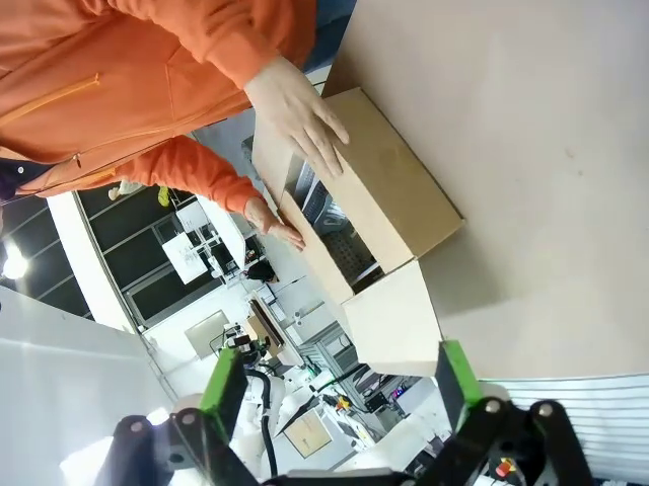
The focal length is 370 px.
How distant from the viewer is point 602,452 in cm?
57.0

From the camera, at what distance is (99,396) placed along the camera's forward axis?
123.58 inches

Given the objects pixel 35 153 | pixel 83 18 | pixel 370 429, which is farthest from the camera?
pixel 370 429

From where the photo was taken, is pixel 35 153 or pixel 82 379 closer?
pixel 35 153

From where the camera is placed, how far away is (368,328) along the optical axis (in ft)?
2.09

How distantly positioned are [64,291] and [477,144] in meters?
5.90

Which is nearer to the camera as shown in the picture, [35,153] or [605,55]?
[605,55]

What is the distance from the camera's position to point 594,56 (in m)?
0.22

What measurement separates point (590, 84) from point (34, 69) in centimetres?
61.0

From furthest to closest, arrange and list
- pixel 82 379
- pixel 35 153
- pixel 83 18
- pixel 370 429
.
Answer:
pixel 82 379
pixel 370 429
pixel 35 153
pixel 83 18

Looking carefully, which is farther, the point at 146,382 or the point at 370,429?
the point at 146,382

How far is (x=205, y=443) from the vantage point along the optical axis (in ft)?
0.28

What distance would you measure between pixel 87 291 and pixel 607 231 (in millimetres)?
6003

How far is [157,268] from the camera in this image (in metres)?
5.48

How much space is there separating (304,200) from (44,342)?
3.65 metres

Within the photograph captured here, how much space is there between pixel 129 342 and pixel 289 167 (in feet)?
17.32

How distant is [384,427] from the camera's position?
2.28 meters

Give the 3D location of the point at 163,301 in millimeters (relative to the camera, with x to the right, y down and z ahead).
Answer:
(-2554, 800, 5404)

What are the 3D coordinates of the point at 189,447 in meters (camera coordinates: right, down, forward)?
(-0.038, 0.055, 0.088)

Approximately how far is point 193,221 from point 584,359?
5.16 m

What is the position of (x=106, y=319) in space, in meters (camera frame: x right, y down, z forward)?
(-3.319, 1.047, 4.846)

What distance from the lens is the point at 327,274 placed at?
767 mm

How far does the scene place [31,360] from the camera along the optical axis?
8.068 feet
